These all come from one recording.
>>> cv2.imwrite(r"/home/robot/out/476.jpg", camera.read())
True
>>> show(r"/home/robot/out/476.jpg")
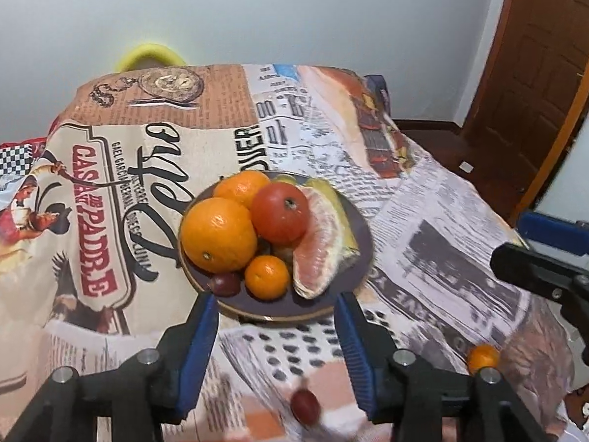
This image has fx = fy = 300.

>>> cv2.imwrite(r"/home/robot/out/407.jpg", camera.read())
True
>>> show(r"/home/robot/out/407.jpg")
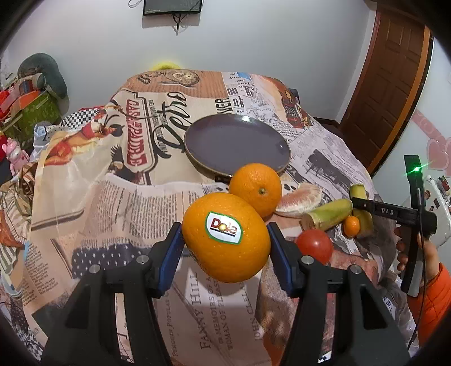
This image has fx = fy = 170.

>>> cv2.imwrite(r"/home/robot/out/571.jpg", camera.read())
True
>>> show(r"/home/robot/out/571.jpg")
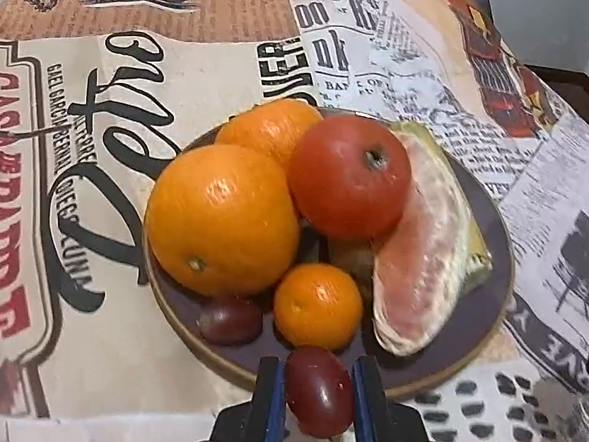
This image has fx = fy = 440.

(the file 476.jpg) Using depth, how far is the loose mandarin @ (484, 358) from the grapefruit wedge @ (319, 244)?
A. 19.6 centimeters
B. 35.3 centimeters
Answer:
A.
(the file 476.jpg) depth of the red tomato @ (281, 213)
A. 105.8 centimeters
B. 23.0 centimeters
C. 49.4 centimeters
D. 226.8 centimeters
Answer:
B.
